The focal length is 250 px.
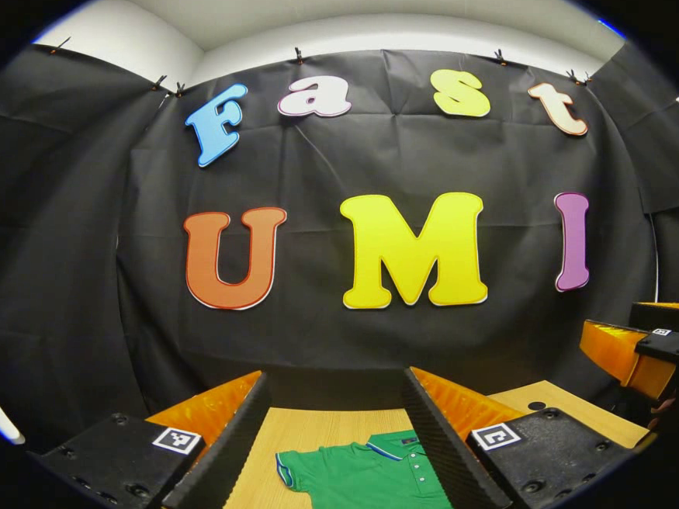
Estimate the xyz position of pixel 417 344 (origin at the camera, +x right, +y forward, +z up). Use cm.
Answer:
(17.4, 49.8, -22.6)

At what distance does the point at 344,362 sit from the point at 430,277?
287 millimetres

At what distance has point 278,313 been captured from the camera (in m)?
0.54

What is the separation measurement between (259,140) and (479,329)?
0.77 m

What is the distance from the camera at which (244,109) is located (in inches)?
22.97

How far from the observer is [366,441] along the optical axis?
365mm

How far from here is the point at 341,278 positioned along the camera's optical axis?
1.742ft

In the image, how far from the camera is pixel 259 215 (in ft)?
1.82

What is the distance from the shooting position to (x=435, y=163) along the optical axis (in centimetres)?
52.1

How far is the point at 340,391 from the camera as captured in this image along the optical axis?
50.8cm

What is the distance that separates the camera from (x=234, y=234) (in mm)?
562

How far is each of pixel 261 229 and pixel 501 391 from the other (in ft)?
2.66

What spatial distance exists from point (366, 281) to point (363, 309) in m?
0.07

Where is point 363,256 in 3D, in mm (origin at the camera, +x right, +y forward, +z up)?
(51, 519, -5)

